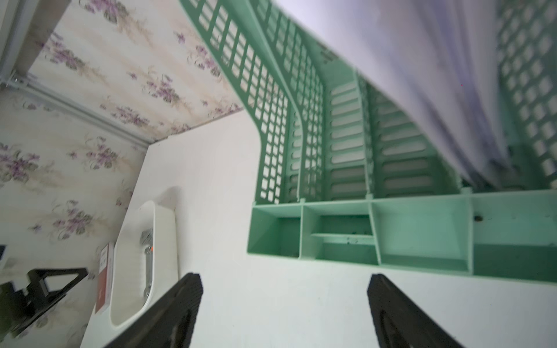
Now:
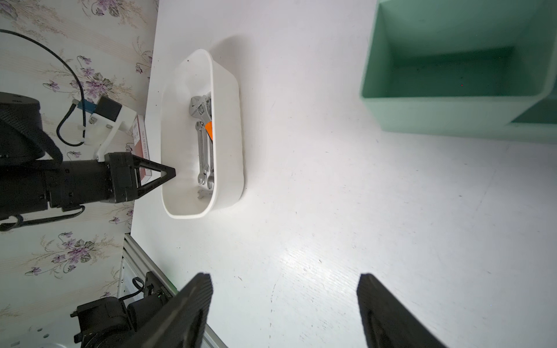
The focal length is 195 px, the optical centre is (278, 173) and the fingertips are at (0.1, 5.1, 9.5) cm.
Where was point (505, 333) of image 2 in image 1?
out of view
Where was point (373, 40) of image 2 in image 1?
[253, 225]
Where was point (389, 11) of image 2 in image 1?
[262, 210]
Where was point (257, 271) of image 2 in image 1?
out of view
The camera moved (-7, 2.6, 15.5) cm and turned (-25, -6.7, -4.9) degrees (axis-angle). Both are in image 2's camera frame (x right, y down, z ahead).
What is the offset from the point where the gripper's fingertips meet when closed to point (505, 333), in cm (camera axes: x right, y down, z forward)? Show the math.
Same point in image 1: out of view, so can't triangulate
Estimated depth ≈ 14.8 cm
Right of the camera ≈ 17.3 cm
Down from the camera ≈ 11.4 cm
From the fingertips = (right, down, depth) - fingertips = (17.3, 11.4, 14.8) - (0.1, 5.1, 9.5) = (17.2, 6.3, 5.3) cm
Would closing now pinch that exact spot? no
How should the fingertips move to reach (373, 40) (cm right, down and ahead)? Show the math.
Same point in image 1: (253, 225)
Lens distortion: small
Corrected for the turn = (253, 225) rotated by (25, 6.7, 4.9) degrees = (276, 137)
Parallax in x = 276 - 373 = -97 px
Pixels from centre = 276 - 278 = -2 px
Depth = (focal length * move right - pixels from centre * move ahead) / parallax = (195 * (-7) - (-2) * 15.5) / (-97) = (-1365 - (-31)) / (-97) = -1334 / (-97) = 13.8 cm
Right of the camera ≈ 6.7 cm
Down from the camera ≈ -8.8 cm
From the fingertips = (right, down, depth) - fingertips = (6.7, -8.8, 13.8) - (0.1, 5.1, 9.5) = (6.6, -13.9, 4.3) cm
Would closing now pinch that exact spot? no
